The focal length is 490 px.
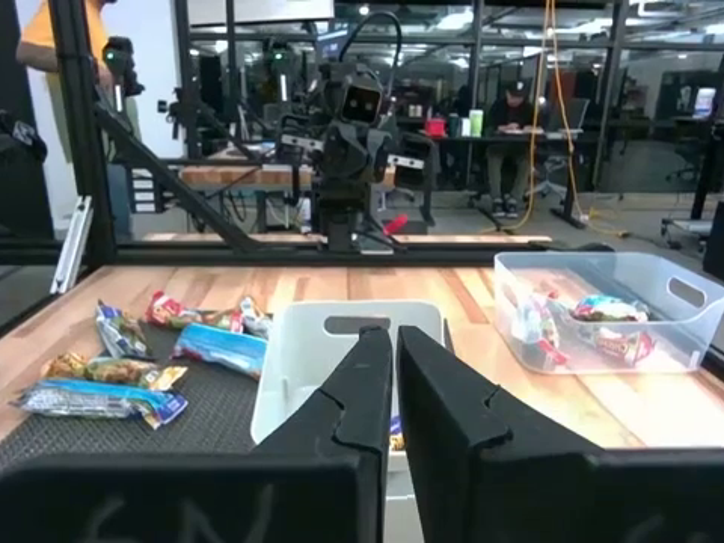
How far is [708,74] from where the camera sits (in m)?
3.958

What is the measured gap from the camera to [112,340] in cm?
48.7

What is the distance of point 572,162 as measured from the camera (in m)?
4.076

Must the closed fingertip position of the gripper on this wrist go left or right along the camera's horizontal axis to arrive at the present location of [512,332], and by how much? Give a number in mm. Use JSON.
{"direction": "right", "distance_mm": 148}

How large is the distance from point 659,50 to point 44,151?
4493 millimetres

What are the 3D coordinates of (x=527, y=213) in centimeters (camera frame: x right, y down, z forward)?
(138.0, -48.6, 413.4)

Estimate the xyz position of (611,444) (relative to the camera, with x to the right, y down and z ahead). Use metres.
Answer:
(0.192, 0.133, 0.378)

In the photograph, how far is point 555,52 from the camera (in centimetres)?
379.2

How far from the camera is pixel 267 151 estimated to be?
190.5 cm

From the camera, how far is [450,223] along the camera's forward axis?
389.4 cm

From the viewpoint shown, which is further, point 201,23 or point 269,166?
point 201,23

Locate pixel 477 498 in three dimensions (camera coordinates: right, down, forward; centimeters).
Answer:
(1.4, 2.8, 6.1)

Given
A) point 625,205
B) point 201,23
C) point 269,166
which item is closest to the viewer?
point 269,166

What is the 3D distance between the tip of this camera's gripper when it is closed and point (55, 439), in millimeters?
367

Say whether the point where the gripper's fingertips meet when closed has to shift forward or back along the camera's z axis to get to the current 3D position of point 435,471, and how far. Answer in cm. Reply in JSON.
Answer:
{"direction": "back", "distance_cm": 3.1}

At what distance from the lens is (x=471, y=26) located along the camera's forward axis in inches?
145.94

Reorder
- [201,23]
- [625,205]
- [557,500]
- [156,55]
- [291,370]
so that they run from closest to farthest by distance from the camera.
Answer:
[557,500]
[291,370]
[201,23]
[156,55]
[625,205]

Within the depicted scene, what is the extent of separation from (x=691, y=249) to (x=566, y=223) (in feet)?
2.901

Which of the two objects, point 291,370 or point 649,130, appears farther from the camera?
point 649,130

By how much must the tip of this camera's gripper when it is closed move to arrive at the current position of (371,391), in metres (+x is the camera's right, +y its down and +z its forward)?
(-0.008, 0.000, -0.035)

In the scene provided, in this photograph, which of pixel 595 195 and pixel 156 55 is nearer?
pixel 156 55

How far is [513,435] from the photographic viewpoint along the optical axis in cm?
6.3

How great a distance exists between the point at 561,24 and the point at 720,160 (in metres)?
1.624

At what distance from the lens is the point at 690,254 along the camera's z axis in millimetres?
3445

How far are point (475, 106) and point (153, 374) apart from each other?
384.4 centimetres

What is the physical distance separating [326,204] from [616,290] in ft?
1.340

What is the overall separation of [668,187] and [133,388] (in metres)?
4.855
